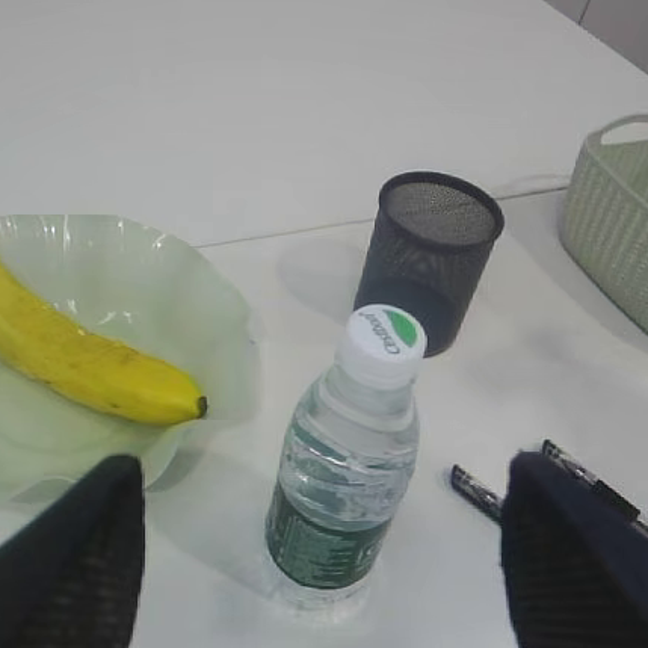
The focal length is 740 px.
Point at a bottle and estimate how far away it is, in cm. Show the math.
Position in the image: (348, 456)
Edge pixels: (286, 434), (408, 478)
Apparent size = sqrt((408 - 286)^2 + (478 - 434)^2) = 130 px
Real size: about 5.6 cm
Distance = focal length * real size / apparent size = 740 * 5.6 / 130 = 31.9 cm
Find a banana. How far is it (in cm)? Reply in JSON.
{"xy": [95, 372], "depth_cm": 42.2}
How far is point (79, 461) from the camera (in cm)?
41.9
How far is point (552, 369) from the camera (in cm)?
54.0
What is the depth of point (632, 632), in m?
0.076
